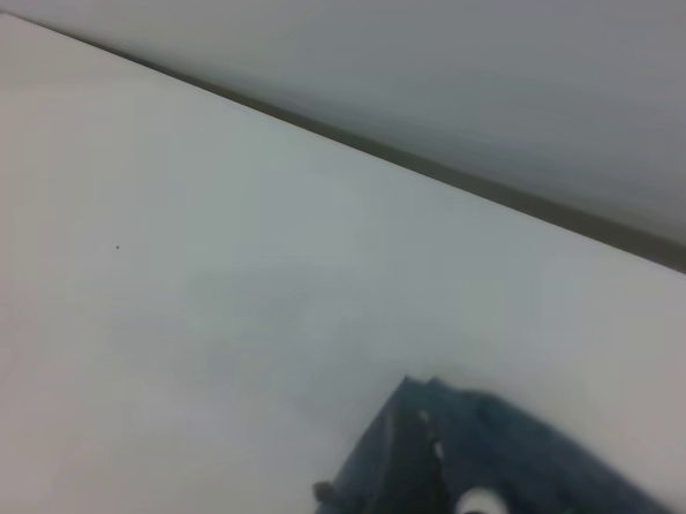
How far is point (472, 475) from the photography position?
0.491 metres

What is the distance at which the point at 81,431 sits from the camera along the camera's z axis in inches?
22.85

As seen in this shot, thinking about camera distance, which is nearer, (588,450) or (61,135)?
(588,450)

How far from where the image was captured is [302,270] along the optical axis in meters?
0.594

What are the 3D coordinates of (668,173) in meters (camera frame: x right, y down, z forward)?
(0.229, -0.059, 0.505)

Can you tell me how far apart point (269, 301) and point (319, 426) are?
11.8cm

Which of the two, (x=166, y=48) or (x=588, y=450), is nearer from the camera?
(x=588, y=450)

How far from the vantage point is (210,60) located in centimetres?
70.2

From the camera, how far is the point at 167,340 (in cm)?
59.8

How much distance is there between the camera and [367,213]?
0.599m

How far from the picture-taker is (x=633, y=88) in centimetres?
43.6

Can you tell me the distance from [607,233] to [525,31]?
25.6 centimetres

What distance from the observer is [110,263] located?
0.652m

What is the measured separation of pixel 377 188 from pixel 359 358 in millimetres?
152

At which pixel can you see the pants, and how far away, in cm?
[564,469], 47.4 cm

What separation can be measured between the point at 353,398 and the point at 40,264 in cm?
34.6

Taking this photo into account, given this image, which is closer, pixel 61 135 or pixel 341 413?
pixel 341 413

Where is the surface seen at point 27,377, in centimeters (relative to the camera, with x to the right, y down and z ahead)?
(-28.0, 10.7, 61.9)
